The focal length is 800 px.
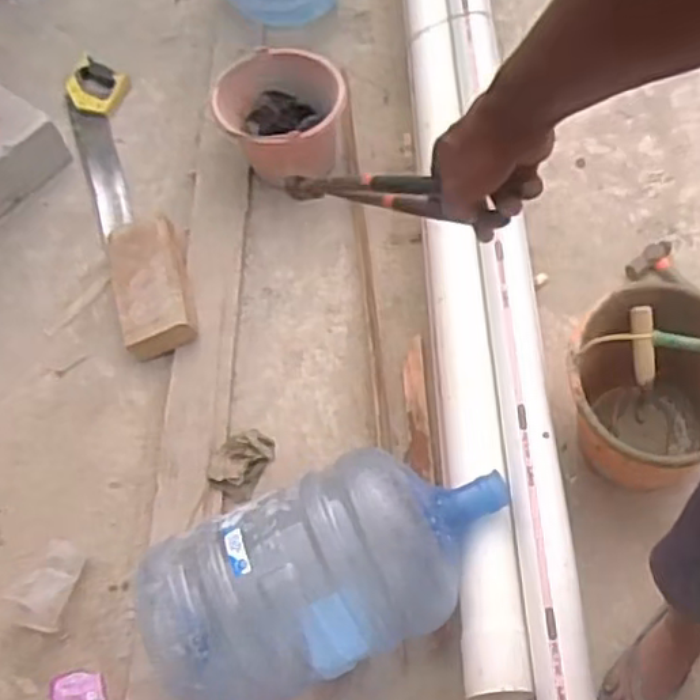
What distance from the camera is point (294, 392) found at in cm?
144.3

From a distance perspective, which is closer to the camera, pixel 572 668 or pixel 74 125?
pixel 572 668

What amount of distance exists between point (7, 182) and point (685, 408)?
4.441ft

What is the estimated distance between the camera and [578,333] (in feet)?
3.967

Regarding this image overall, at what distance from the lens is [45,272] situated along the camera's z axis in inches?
67.21

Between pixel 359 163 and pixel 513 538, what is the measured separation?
0.983 meters

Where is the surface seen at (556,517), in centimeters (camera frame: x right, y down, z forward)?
(29.7, 24.0, 108.4)

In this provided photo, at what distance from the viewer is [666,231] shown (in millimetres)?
1617

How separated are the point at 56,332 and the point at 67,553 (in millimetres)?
467

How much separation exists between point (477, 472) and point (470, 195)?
595 mm

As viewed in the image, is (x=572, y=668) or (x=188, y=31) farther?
(x=188, y=31)

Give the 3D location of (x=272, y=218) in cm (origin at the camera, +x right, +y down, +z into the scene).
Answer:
(-13.7, -25.0, 172.0)

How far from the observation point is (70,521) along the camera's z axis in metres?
1.359

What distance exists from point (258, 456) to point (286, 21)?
1114 mm

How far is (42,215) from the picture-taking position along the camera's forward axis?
1.775 metres

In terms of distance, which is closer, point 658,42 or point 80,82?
point 658,42

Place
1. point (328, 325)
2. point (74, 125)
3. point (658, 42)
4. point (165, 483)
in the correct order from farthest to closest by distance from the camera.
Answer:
point (74, 125)
point (328, 325)
point (165, 483)
point (658, 42)

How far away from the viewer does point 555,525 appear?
1.078 meters

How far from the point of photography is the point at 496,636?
99.7cm

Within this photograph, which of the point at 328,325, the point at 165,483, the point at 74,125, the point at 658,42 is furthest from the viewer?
the point at 74,125

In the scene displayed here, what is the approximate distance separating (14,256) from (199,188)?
382 millimetres

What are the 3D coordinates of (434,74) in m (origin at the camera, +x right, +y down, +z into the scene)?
(0.186, -0.537, 1.694)

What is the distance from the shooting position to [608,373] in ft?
4.392
